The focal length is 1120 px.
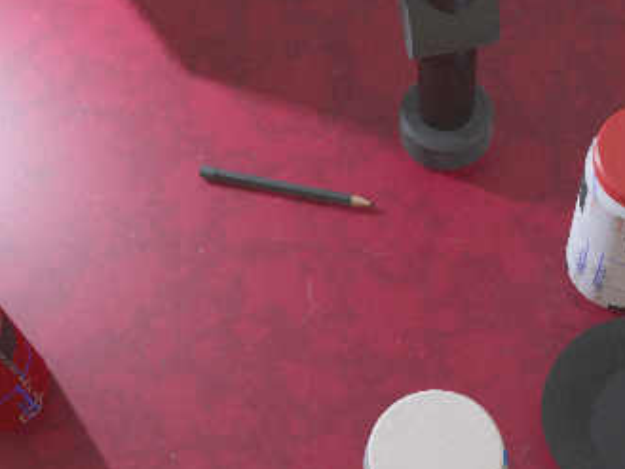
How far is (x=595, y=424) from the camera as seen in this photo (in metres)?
0.782

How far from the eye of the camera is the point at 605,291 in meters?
0.806

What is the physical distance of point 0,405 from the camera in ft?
2.590

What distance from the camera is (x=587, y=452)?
0.767m

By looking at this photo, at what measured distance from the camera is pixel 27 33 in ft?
3.339

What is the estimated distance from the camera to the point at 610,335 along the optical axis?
2.642 ft
